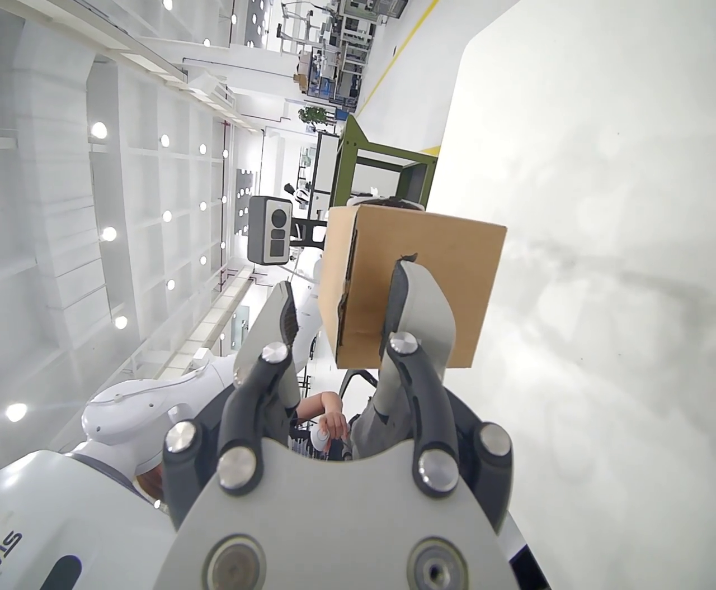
(1) The surface at (x=444, y=251) or the surface at (x=392, y=84), which one's closer?
(A) the surface at (x=444, y=251) (B) the surface at (x=392, y=84)
Solution: (A) the surface at (x=444, y=251)
(2) The surface at (x=102, y=223) or the surface at (x=598, y=86), which one's closer?
(A) the surface at (x=102, y=223) (B) the surface at (x=598, y=86)
Solution: (B) the surface at (x=598, y=86)
(3) The surface at (x=146, y=266) or the surface at (x=404, y=278), which one's closer?
(A) the surface at (x=146, y=266) (B) the surface at (x=404, y=278)
Solution: (B) the surface at (x=404, y=278)
(4) Report the depth value at the surface at (x=155, y=218).
(A) 4.20 m (B) 2.51 m (C) 1.50 m (D) 0.90 m
Solution: (A) 4.20 m
